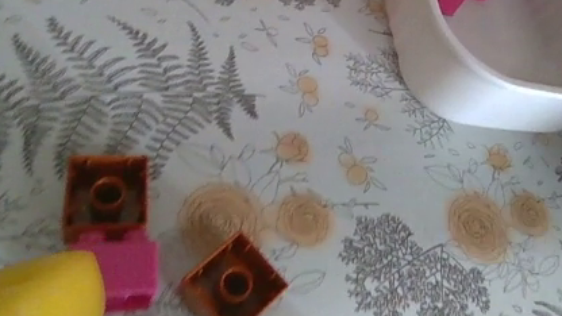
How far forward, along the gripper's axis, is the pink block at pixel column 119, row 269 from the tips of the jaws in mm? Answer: 73 mm
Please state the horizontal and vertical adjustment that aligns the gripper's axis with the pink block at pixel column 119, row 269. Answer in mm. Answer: left by 80 mm and down by 74 mm
